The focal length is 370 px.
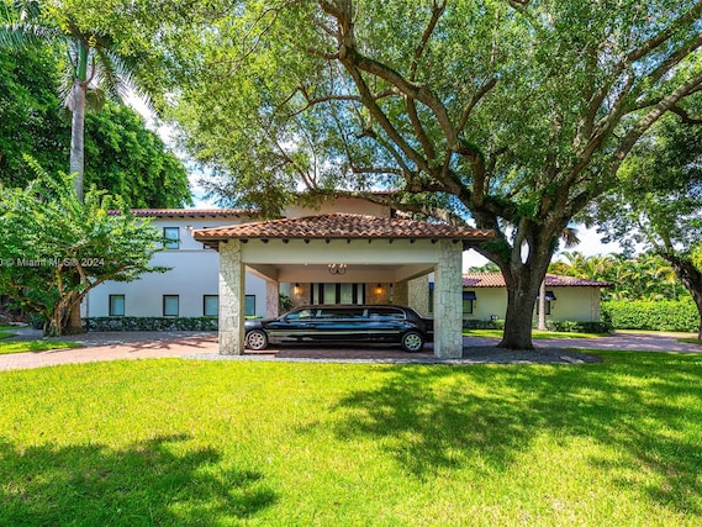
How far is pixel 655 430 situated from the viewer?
17.1ft

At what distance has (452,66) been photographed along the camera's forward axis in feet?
31.0

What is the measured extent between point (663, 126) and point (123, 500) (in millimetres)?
18605

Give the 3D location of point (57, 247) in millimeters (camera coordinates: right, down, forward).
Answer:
(-10505, -569, 13035)

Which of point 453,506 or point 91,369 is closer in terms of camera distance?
point 453,506

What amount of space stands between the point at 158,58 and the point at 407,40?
5732 millimetres

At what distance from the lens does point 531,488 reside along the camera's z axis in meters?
3.61

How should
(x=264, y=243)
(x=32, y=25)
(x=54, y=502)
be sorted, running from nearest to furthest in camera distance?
(x=54, y=502) → (x=264, y=243) → (x=32, y=25)

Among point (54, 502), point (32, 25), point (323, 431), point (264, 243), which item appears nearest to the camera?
point (54, 502)

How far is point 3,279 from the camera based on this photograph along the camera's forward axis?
12946mm

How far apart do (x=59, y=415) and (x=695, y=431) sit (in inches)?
353

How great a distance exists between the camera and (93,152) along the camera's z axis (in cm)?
2112

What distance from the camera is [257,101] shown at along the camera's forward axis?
11.1 m

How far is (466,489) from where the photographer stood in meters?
3.53

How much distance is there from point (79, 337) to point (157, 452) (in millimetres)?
13905

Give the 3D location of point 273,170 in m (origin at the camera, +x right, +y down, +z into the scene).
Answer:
(-2.93, -3.47, 13.90)

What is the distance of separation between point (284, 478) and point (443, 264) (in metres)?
7.86

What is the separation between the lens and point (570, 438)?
4844 millimetres

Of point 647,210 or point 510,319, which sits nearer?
point 510,319

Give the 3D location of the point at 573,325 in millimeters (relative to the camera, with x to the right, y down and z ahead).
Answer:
(13667, 3813, 23332)

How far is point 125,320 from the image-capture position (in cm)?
1849

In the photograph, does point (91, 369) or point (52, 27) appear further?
point (52, 27)

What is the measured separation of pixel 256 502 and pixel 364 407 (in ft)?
9.46
